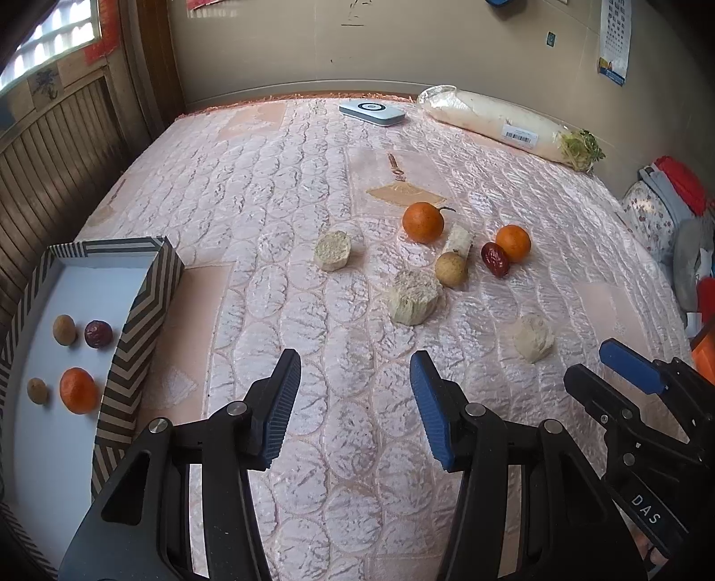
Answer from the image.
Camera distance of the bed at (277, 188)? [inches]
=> approximately 10 inches
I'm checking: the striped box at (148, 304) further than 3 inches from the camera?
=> yes
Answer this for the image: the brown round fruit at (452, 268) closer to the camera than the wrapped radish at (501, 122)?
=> yes
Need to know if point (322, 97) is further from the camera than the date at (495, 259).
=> yes
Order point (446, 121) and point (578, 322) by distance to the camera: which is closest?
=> point (578, 322)
